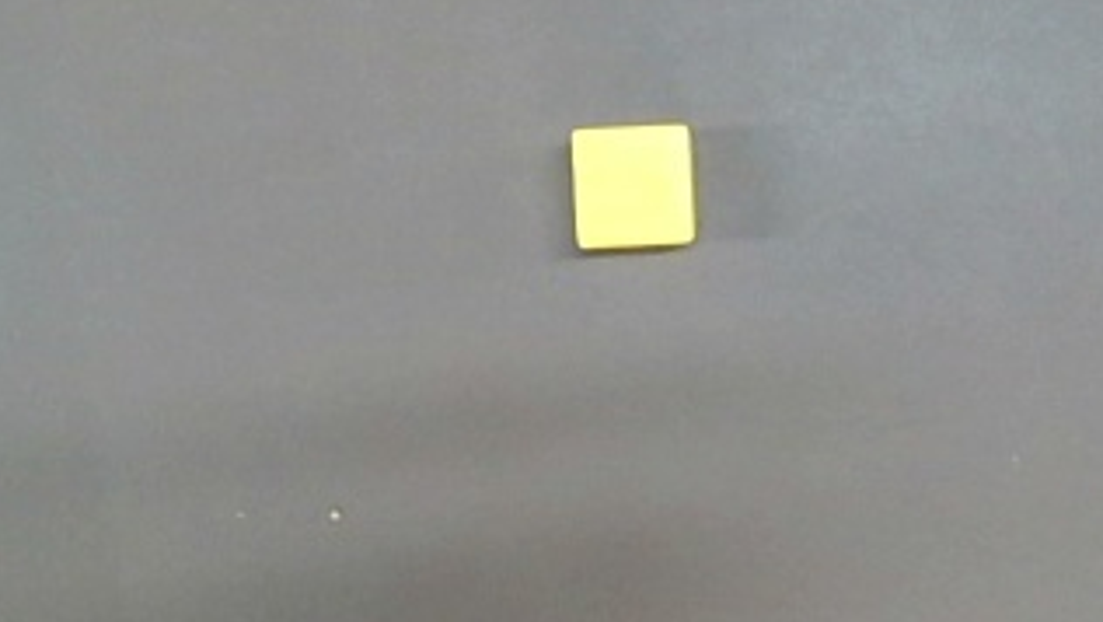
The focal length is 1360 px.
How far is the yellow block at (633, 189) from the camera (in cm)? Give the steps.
Actual size ≈ 5.1 cm
Endpoints: (631, 125), (636, 247)
Size in pixels = √((636 − 631)² + (247 − 125)²) = 122 px
Distance = focal length × actual size ÷ size in pixels = 1360 × 5.1 ÷ 122 = 56.9 cm
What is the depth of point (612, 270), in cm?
61.5
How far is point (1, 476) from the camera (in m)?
0.631
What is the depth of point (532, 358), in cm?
62.0
